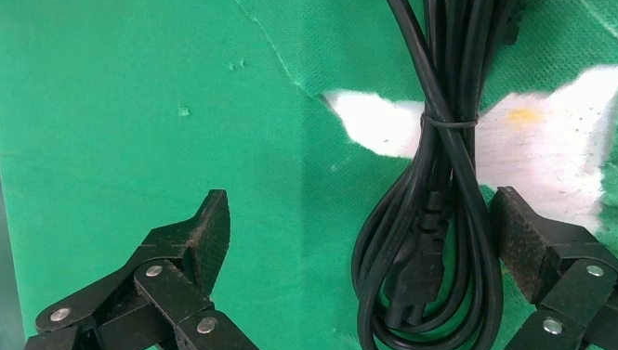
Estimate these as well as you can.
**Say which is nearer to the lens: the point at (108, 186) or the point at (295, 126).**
Looks like the point at (295, 126).

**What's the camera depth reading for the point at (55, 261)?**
0.303 metres.

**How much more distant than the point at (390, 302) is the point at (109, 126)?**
Approximately 0.078 metres.

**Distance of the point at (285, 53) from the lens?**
Its depth is about 0.185 metres.

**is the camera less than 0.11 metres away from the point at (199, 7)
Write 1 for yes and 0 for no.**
0

